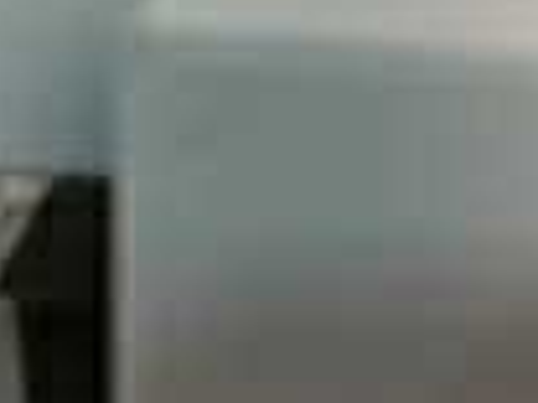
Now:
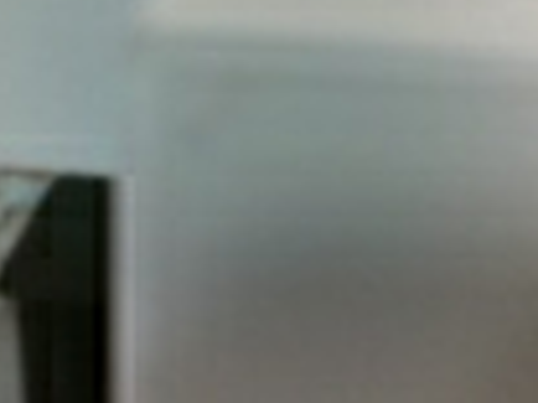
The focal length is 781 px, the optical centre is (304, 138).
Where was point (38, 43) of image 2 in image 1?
out of view
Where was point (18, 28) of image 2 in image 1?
out of view
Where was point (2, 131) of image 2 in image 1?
out of view
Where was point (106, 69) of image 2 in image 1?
out of view
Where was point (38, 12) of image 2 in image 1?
out of view
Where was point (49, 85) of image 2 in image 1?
out of view
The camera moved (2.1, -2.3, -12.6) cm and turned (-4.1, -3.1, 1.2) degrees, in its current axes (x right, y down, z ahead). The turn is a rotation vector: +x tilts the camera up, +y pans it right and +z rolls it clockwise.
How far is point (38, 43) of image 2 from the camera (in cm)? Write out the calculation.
Same point in image 1: out of view, so can't triangulate
Depth by eye: about 30.4 cm
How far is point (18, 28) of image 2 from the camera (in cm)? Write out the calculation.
Same point in image 1: out of view, so can't triangulate
Depth by eye: about 30.2 cm
